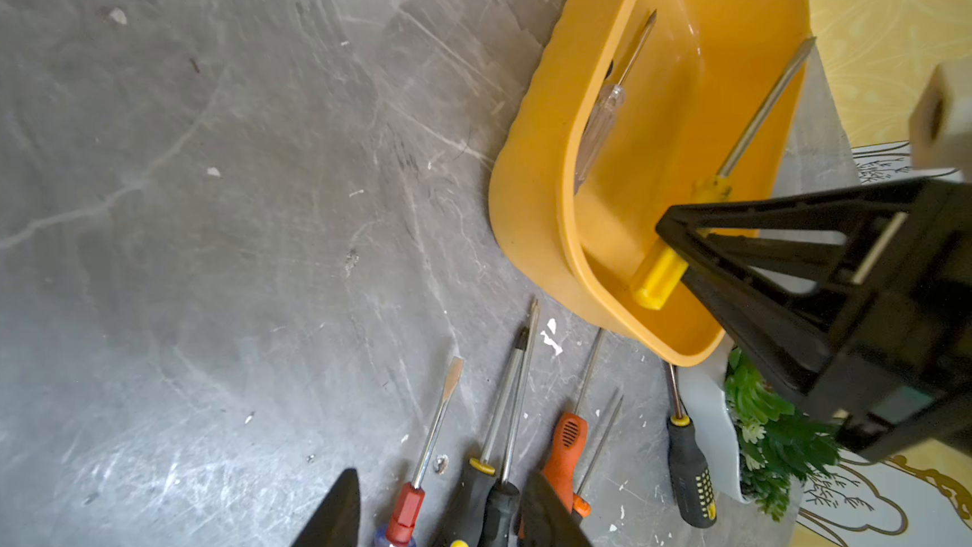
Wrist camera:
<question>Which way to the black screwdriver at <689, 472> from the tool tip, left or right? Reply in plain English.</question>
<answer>In this image, the black screwdriver at <689, 472> sits on the gripper's right.</answer>
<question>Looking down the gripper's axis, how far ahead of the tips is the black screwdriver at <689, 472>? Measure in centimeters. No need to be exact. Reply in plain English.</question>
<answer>The approach-axis offset between the TCP and the black screwdriver at <689, 472> is 15 cm.</answer>
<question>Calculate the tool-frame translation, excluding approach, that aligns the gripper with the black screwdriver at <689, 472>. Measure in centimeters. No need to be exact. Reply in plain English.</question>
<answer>The alignment correction needed for the black screwdriver at <689, 472> in the gripper frame is 21 cm right and 19 cm down.</answer>
